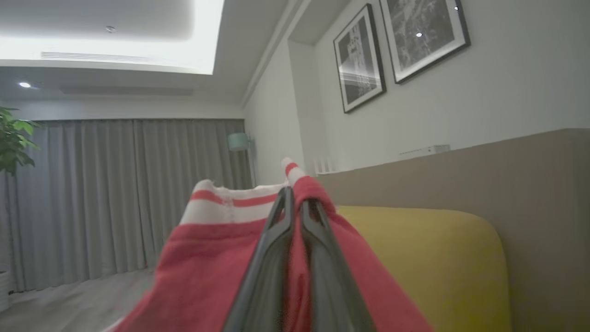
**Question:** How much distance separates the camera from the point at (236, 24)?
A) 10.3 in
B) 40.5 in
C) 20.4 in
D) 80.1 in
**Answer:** D

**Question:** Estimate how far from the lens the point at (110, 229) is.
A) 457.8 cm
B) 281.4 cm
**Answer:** B

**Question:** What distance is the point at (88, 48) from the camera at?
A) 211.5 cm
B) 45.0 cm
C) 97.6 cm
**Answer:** A

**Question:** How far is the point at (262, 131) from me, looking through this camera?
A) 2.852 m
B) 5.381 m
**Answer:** A

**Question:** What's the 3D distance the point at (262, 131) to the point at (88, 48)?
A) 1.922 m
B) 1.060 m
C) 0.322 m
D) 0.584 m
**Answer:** A

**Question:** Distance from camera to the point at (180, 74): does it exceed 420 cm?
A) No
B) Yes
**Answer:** A

